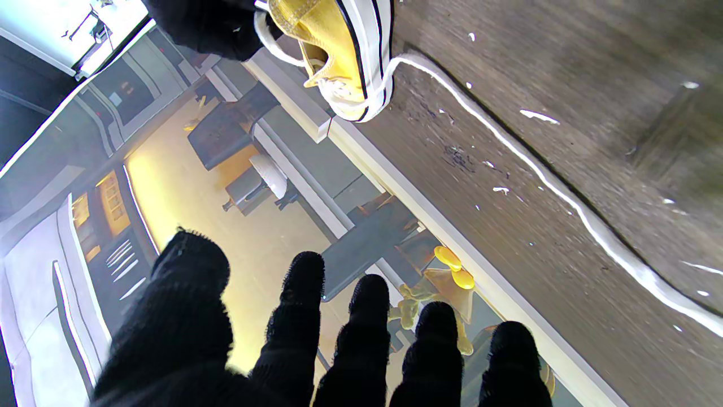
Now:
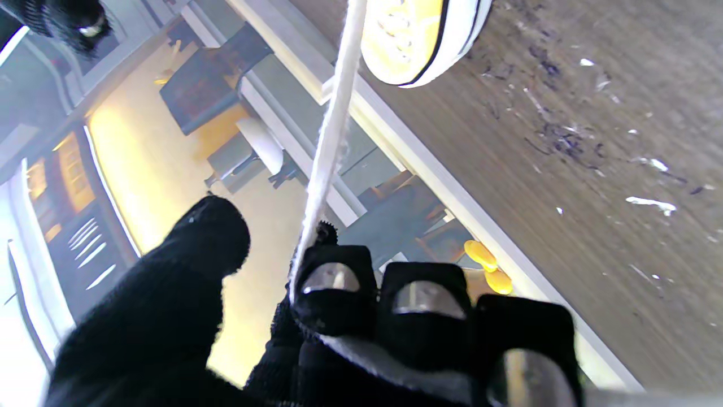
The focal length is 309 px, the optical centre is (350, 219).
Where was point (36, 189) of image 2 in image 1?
[80, 217]
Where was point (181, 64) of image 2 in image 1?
[205, 114]
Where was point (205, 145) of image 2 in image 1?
[224, 177]
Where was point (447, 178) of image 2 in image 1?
[417, 196]
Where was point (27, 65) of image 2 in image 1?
[77, 118]
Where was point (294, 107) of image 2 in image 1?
[295, 145]
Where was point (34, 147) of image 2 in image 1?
[79, 183]
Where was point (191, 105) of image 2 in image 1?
[212, 147]
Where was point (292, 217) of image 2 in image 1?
[294, 232]
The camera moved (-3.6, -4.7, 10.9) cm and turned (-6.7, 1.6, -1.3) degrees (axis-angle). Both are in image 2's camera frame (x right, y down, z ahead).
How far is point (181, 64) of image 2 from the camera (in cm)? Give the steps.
Same point in image 1: (205, 114)
Lens distortion: small
With the camera's turn undone = (205, 114) rotated by (6.7, -1.6, 1.3) degrees = (190, 66)
Shift in x = 190 - 181 = 9 px, too small to triangulate
Estimated depth ≈ 66.7 cm
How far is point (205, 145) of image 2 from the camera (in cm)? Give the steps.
Same point in image 1: (224, 177)
Lens distortion: small
With the camera's turn undone = (224, 177) rotated by (6.7, -1.6, 1.3) degrees = (212, 136)
Shift in y = 136 - 145 = -9 px, too small to triangulate
Estimated depth ≈ 61.3 cm
